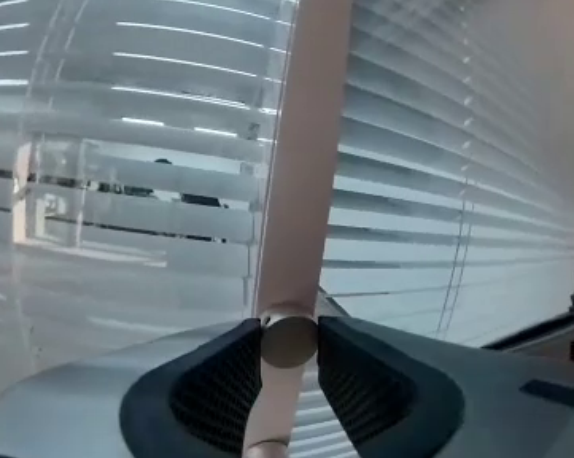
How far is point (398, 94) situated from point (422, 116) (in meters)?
0.028

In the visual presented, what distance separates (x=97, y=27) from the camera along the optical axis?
0.095m

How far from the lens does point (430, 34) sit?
153 mm

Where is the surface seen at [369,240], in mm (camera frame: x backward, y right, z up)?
(-170, 60, -9)

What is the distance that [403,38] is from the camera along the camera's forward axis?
0.481ft

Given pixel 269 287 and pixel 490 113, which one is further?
pixel 490 113

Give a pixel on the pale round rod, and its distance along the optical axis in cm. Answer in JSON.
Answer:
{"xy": [310, 113], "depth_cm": 10.4}

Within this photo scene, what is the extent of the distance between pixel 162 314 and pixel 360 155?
0.539 ft

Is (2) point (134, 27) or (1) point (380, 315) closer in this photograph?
(2) point (134, 27)

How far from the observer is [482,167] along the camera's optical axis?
0.192 meters

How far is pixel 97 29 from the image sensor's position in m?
0.095

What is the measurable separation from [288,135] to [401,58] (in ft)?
0.440

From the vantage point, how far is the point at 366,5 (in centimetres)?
13.3

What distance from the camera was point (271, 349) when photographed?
104mm

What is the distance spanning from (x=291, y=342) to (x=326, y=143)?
3.64 inches

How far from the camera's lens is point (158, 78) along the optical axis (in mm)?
115

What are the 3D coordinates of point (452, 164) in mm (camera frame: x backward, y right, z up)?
(-180, 144, 53)
